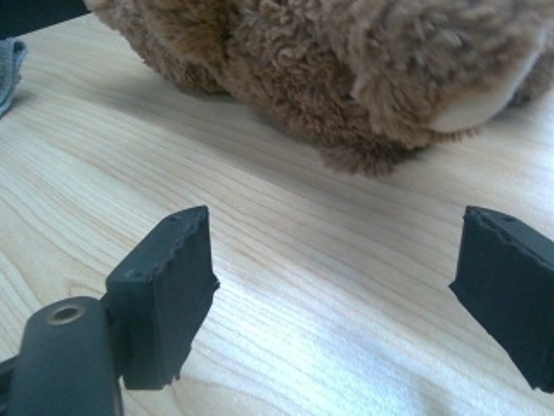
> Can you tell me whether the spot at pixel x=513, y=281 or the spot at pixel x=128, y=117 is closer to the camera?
I'd say the spot at pixel x=513, y=281.
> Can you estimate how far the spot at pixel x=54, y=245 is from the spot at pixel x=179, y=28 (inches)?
Best guess: 4.9 in.
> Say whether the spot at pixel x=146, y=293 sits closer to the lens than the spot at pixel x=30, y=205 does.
yep
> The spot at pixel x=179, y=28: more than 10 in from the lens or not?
nope
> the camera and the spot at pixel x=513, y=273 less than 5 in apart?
yep
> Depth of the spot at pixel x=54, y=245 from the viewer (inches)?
Close to 7.7 in.
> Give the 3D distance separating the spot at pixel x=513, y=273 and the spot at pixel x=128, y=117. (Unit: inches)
~10.9 in
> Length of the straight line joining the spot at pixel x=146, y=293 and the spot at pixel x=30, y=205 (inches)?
They're about 7.7 in apart.
